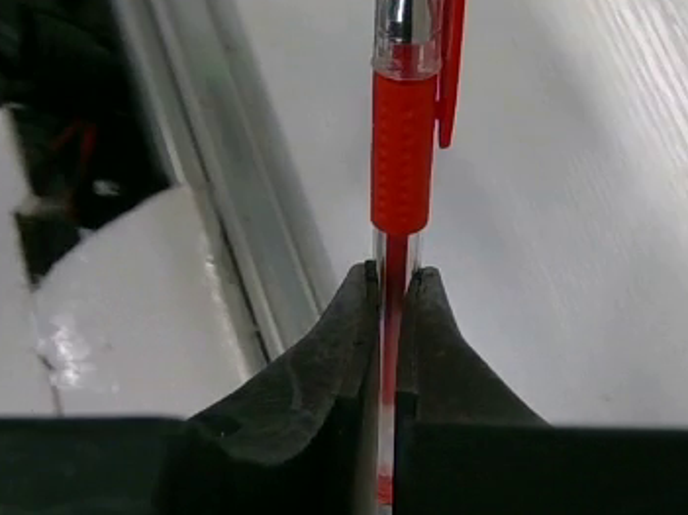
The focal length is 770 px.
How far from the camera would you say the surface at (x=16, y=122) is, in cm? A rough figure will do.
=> 55 centimetres, roughly.
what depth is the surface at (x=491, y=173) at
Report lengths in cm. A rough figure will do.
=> Roughly 38 centimetres from the viewpoint.
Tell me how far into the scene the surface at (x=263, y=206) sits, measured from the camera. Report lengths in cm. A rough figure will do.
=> About 45 centimetres.
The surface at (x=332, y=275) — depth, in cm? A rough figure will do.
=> Roughly 42 centimetres.
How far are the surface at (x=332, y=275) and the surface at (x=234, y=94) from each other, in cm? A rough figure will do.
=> Looks like 13 centimetres.
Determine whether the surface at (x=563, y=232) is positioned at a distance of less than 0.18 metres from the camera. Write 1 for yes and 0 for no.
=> 0
